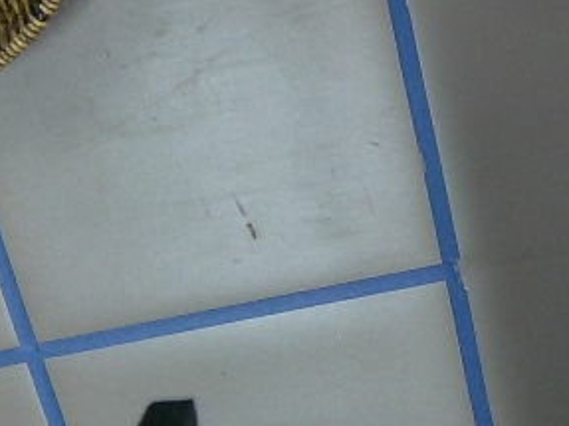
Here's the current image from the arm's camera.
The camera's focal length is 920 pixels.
point (119, 304) distance from viewpoint	0.512 metres
point (282, 327) z-depth	0.506 metres
point (163, 141) depth	0.478 metres
point (407, 12) z-depth	0.442 metres
